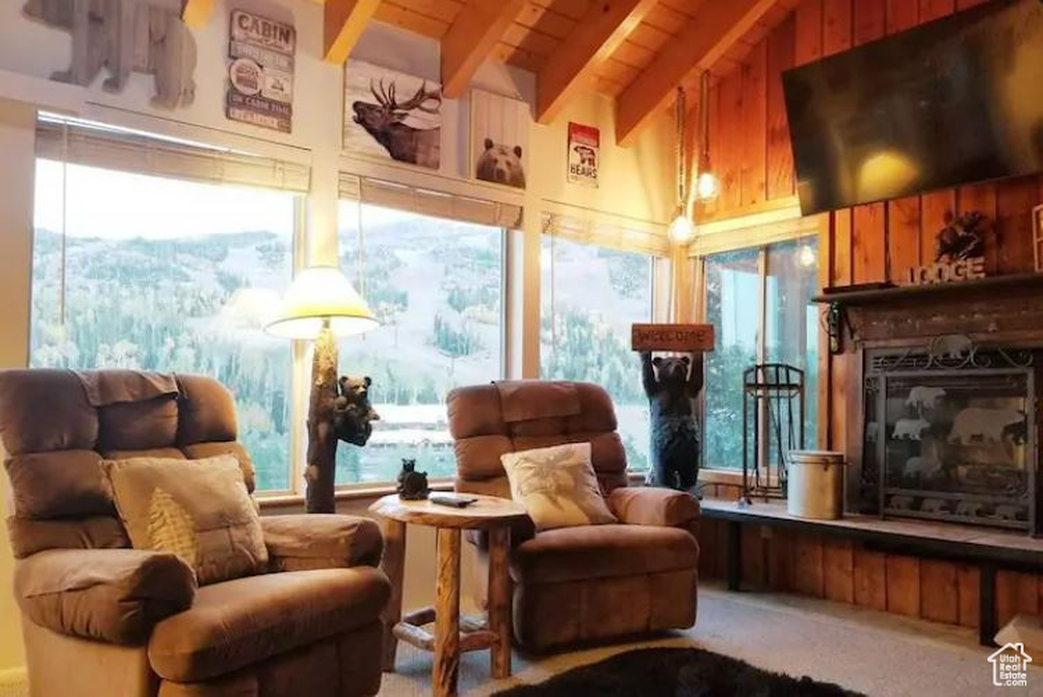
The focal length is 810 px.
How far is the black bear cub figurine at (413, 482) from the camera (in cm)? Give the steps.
Edge pixels: (413, 458), (413, 500)
Real size ≈ 15.6 cm
Size in pixels = 500 − 458 = 42 px
Depth = focal length × real size / size in pixels = 810 × 15.6 / 42 = 300.9 cm
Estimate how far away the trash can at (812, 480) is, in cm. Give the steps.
Edge pixels: (815, 450), (815, 519)
Real size ≈ 32.2 cm
Size in pixels = 519 − 450 = 69 px
Depth = focal length × real size / size in pixels = 810 × 32.2 / 69 = 378.0 cm
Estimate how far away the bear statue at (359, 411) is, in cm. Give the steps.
Edge pixels: (357, 377), (356, 446)
Real size ≈ 26.5 cm
Size in pixels = √((357 − 356)² + (446 − 377)²) = 69 px
Depth = focal length × real size / size in pixels = 810 × 26.5 / 69 = 311.1 cm
